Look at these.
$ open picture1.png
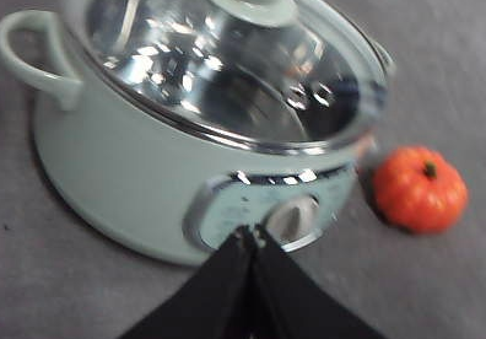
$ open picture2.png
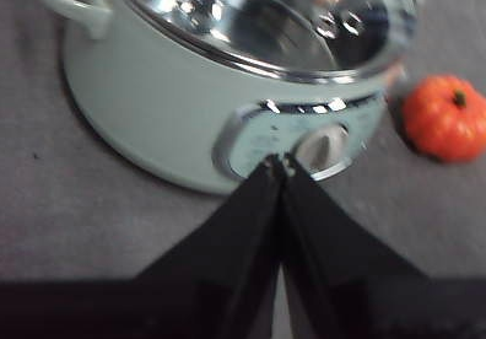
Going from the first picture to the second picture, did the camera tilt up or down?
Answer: Down
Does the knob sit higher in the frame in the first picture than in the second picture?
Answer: No
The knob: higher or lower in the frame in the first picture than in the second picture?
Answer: Lower
